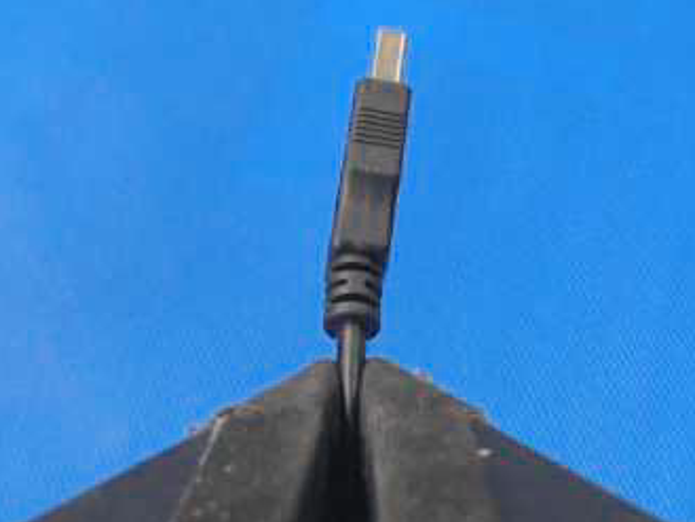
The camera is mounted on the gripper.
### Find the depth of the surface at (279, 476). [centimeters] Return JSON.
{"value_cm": 11.6}

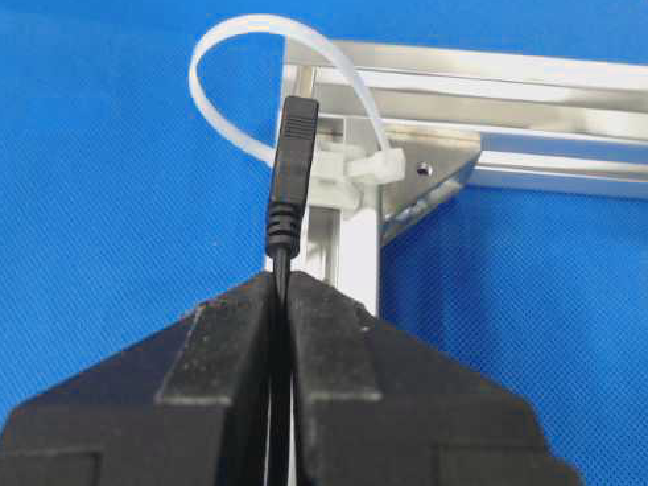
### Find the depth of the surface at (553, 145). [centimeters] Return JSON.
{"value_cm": 23.9}

